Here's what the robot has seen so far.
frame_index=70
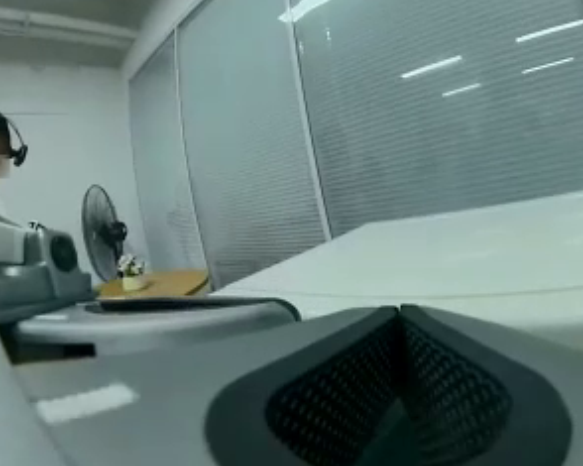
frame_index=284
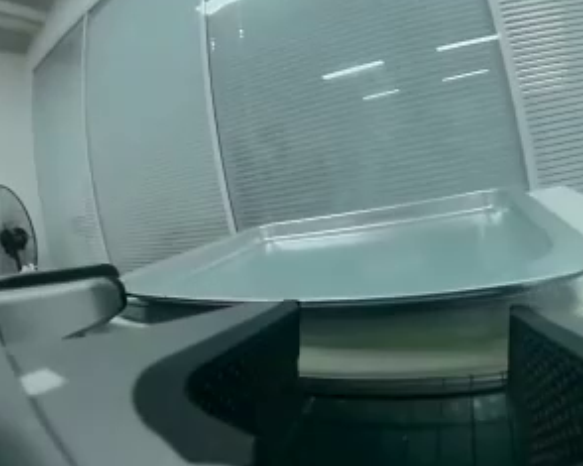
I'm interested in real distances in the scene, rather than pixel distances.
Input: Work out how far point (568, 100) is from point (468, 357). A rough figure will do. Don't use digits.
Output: eighty-nine centimetres
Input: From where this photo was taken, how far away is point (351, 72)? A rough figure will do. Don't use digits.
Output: eighty-four centimetres
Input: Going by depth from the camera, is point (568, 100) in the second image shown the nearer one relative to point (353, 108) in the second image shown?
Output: yes
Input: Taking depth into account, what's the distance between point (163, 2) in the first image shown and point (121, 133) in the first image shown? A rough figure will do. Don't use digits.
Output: one hundred twenty-four centimetres
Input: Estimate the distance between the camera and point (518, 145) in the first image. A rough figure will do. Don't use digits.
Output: sixty-four centimetres
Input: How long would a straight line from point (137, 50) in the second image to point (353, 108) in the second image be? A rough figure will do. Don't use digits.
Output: one hundred twenty-three centimetres
